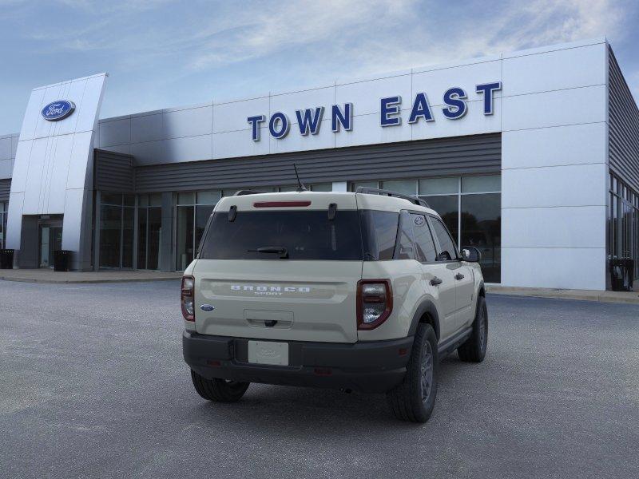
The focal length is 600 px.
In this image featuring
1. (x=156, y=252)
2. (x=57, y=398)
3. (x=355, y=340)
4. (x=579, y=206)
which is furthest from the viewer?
(x=156, y=252)

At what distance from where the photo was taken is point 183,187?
25891 millimetres

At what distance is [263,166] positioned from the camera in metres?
23.8

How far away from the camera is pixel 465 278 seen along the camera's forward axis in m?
6.58

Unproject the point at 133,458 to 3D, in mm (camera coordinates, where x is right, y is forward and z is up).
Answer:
(-1243, 4039, -1468)

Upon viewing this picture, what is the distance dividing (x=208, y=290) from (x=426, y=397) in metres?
1.99

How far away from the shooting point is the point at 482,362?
730cm

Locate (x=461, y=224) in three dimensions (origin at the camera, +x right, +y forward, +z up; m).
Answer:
(4.61, 19.62, 0.48)

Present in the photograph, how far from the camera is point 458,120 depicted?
19.2 m

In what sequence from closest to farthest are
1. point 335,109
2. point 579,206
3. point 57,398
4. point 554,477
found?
point 554,477 < point 57,398 < point 579,206 < point 335,109

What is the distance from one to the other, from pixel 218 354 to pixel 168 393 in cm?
135

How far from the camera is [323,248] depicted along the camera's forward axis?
4.66m

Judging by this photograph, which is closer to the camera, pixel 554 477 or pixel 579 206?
pixel 554 477

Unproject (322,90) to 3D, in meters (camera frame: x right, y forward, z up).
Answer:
(0.10, 21.89, 5.40)

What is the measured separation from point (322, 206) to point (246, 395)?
6.94 ft

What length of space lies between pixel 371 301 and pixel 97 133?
27232 mm

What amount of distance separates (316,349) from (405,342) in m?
0.68

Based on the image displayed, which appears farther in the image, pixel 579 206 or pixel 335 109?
pixel 335 109

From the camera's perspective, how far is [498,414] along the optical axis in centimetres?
509

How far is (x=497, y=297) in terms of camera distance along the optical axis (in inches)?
619

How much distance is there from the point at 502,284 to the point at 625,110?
7.59 m

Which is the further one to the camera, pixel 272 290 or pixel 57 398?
pixel 57 398

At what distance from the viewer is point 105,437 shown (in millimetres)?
4461
